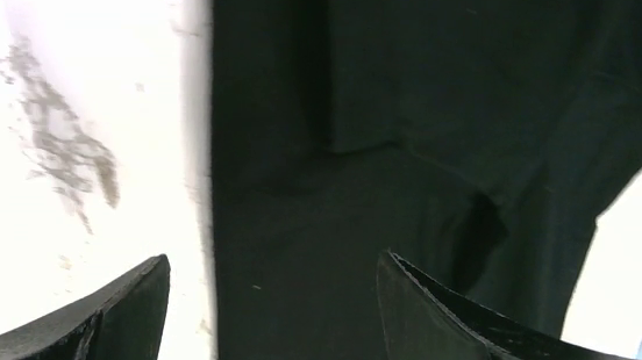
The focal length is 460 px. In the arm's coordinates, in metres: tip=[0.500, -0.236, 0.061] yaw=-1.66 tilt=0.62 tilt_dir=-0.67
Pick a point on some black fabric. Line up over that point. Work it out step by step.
Black fabric: pixel (426, 88)
Going straight down, the gripper lands at: (236, 221)
Gap right in the image ~ 0.077 m
Gap up in the image ~ 0.050 m
Image right, in the arm's axes = (cos(yaw), sin(yaw)) = (cos(-1.66), sin(-1.66)) = (-0.089, -0.996)
Image up, in the arm's axes = (-sin(yaw), cos(yaw)) = (0.996, -0.089)
Move = gap right * image right + gap up * image up = 0.077 * (-0.089, -0.996) + 0.050 * (0.996, -0.089) = (0.043, -0.081) m
Target = tip + move = (0.500, -0.236) + (0.043, -0.081) = (0.543, -0.317) m
Distance to move = sqrt(0.043**2 + (-0.081)**2) = 0.092 m
Already lined up (within 0.02 m)? 0.092 >= 0.02, so no
